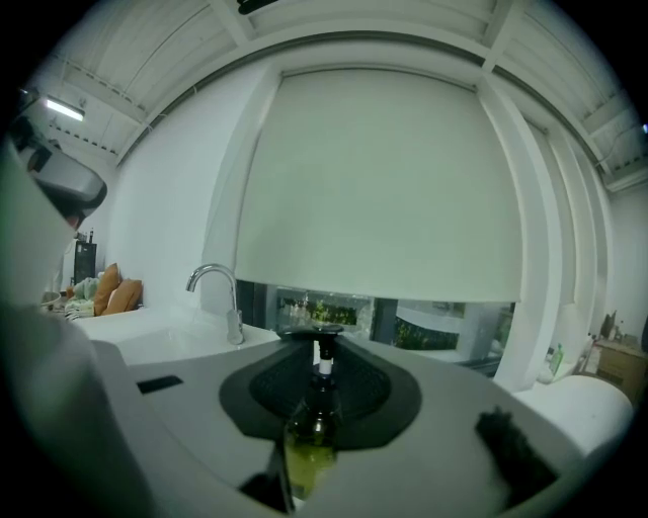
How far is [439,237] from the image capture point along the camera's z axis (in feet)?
1.78

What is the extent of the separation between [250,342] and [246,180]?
0.77m

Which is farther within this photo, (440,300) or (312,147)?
(312,147)

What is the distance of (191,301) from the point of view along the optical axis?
52.4 cm

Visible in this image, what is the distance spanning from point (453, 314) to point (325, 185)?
135.5 centimetres

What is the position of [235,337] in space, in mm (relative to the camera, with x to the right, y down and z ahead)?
(-259, 217, 360)

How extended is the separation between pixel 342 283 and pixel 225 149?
0.82 metres

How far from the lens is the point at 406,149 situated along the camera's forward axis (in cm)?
57.3

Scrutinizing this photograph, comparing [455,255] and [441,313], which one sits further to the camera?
[441,313]

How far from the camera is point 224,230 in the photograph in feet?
2.07

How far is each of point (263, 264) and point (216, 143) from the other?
674mm

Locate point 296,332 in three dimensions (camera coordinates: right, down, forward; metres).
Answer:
(-0.021, 0.048, 0.094)

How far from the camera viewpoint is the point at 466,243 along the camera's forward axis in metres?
0.52

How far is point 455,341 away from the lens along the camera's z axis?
0.97 m

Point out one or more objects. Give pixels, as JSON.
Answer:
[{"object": "bottle", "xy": [310, 445]}]

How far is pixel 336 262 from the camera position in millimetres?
605

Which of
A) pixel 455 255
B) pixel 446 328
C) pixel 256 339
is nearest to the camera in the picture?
pixel 256 339

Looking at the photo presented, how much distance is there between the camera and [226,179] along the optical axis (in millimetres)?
590
